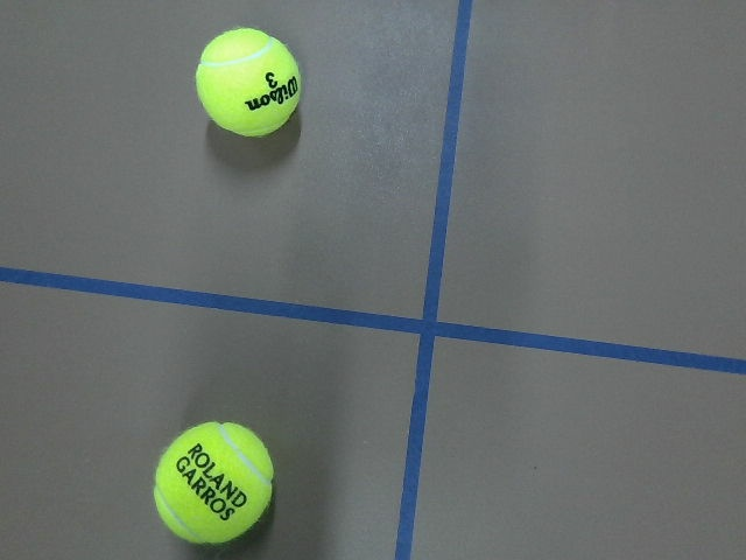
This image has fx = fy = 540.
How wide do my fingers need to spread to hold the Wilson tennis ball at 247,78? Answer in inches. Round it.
Approx. 3 inches
